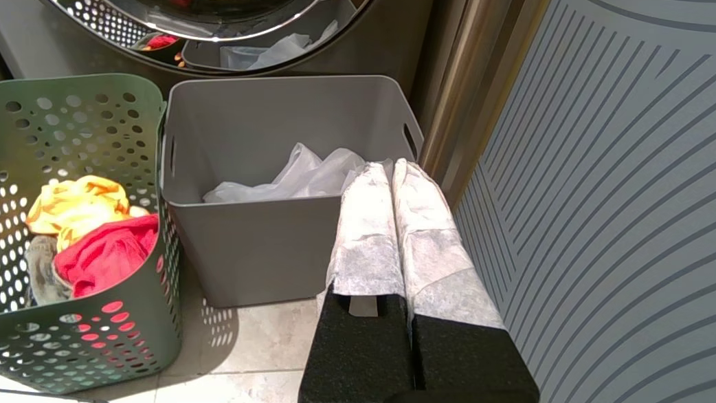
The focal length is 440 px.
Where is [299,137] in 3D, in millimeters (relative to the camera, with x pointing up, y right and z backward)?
(116, -105, -789)

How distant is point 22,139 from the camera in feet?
2.152

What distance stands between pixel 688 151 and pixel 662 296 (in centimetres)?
7.2

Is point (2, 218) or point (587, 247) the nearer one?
point (587, 247)

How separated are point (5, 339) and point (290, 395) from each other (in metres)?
0.363

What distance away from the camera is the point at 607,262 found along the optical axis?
0.258 metres

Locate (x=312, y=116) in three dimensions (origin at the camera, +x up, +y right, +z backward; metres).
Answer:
(0.148, -0.078, -0.764)

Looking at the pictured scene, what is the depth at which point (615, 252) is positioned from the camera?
251mm

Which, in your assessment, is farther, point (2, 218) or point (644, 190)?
point (2, 218)

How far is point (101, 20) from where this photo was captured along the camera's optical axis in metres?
0.622

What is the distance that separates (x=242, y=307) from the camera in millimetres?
749

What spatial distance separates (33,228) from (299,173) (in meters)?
0.433

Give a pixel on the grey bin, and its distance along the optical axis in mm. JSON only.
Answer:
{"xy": [269, 247], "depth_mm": 618}

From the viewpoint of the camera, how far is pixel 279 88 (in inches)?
27.98

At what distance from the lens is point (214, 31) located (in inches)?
25.21

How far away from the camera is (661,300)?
0.727ft

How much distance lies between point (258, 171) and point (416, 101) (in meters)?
0.318

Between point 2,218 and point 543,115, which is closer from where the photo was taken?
point 543,115
